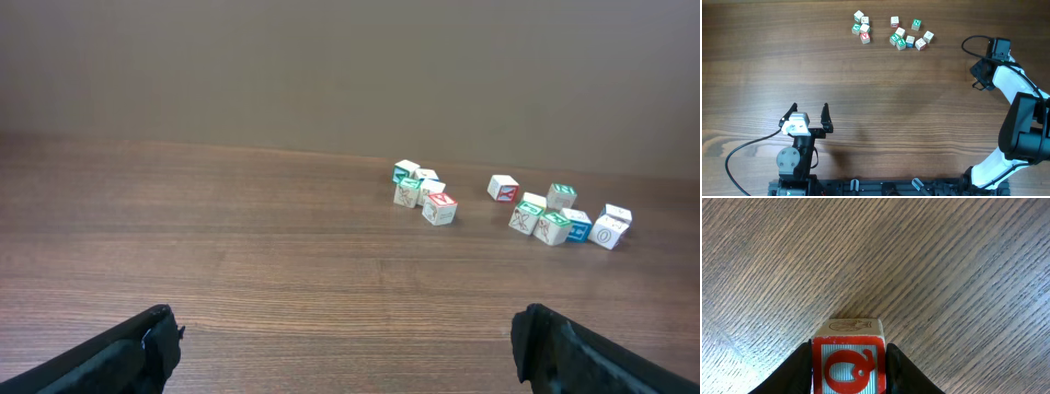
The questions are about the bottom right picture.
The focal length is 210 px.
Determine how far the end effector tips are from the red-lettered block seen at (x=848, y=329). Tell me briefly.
Right now, the red-lettered block seen at (x=848, y=329) is 0.011 meters from the gripper tips.
